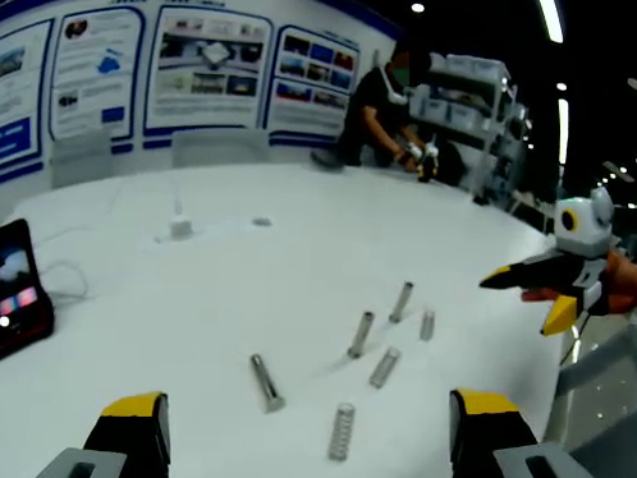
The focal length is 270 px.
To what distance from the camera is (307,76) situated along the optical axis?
2.181 metres

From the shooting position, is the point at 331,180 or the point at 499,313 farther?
the point at 331,180

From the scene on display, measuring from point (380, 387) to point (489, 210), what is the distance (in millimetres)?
1449

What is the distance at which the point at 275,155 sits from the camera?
7.846 feet

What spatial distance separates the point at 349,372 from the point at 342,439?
77 millimetres

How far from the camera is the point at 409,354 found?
0.925 feet

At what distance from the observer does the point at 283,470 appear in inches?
5.71

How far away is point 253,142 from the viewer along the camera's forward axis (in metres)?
1.078

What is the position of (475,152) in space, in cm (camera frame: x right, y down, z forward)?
(157.8, -91.1, 232.5)

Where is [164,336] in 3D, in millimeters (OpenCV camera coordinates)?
(-163, 100, 239)

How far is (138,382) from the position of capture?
181mm

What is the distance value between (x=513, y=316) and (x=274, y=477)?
469mm

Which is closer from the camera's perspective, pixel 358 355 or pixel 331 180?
pixel 358 355

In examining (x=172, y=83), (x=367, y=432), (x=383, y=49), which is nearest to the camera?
(x=367, y=432)

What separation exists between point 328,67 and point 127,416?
2.795 meters

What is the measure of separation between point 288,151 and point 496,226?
1.947 meters

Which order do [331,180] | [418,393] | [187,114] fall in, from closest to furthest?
1. [418,393]
2. [331,180]
3. [187,114]

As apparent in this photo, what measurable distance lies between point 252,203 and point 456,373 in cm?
55.4

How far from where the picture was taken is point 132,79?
1324 millimetres

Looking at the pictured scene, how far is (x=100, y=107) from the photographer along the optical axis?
1.261 metres

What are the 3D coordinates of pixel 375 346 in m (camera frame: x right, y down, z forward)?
(0.066, 0.121, 0.287)

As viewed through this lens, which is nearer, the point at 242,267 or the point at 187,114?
the point at 242,267

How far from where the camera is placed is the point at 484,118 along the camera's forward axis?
7.060 ft
